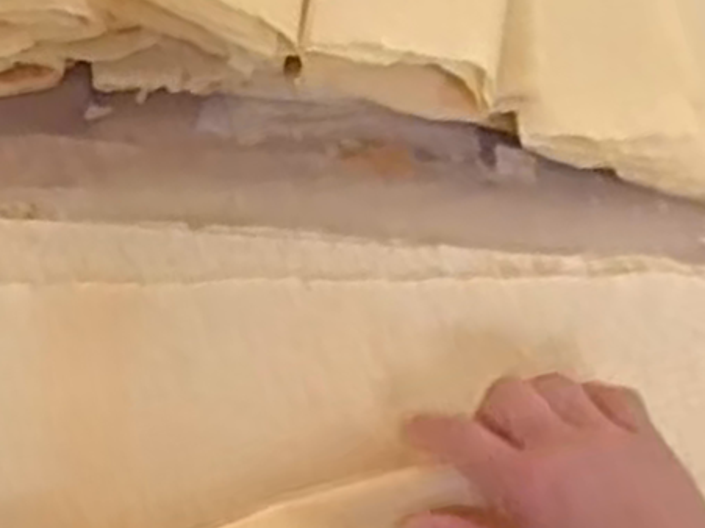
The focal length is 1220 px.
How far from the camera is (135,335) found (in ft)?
2.037

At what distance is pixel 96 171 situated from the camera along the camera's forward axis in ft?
2.356

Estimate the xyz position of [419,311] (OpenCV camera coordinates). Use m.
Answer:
(0.030, 0.023, 0.657)

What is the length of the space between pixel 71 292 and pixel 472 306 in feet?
0.674

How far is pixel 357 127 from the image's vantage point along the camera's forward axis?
76.2 centimetres

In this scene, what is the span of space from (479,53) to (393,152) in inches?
4.01

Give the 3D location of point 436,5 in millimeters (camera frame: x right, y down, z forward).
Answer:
(44, -142, 689)

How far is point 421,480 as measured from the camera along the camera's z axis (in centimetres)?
58.7

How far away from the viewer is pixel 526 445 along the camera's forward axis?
1.846 feet

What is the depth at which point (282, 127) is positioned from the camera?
0.759m

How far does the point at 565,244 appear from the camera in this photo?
717 mm

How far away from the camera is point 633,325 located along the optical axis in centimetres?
67.0

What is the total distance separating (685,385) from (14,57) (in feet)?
1.260

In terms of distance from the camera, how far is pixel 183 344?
623 millimetres

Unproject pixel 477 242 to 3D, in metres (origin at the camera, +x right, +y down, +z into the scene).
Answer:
(0.063, -0.013, 0.703)
